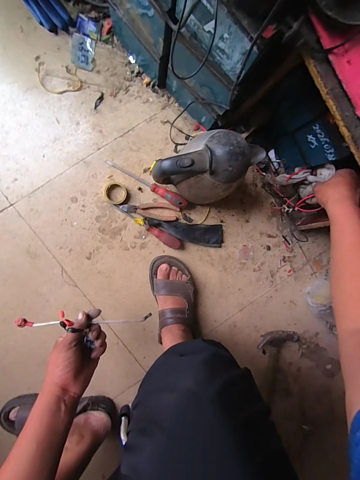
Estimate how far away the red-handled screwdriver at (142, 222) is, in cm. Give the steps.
Edge pixels: (108, 203), (182, 247)
Physical size across the view ≈ 22.7 cm
Apparent size = √((182 − 108)² + (247 − 203)²) = 86 px
Focal length ≈ 210 px
Depth = focal length × physical size / apparent size = 210 × 22.7 / 86 = 55.4 cm
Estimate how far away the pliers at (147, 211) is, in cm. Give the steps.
Edge pixels: (122, 210), (180, 210)
Physical size across the view ≈ 15.4 cm
Apparent size = 180 − 122 = 58 px
Depth = focal length × physical size / apparent size = 210 × 15.4 / 58 = 55.8 cm
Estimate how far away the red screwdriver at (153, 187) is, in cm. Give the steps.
Edge pixels: (107, 160), (184, 208)
Physical size across the view ≈ 23.3 cm
Apparent size = √((184 − 107)² + (208 − 160)²) = 91 px
Depth = focal length × physical size / apparent size = 210 × 23.3 / 91 = 53.8 cm
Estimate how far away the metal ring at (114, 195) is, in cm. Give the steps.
Edge pixels: (104, 193), (128, 193)
Physical size across the view ≈ 6.3 cm
Apparent size = 128 − 104 = 24 px
Depth = focal length × physical size / apparent size = 210 × 6.3 / 24 = 55.1 cm
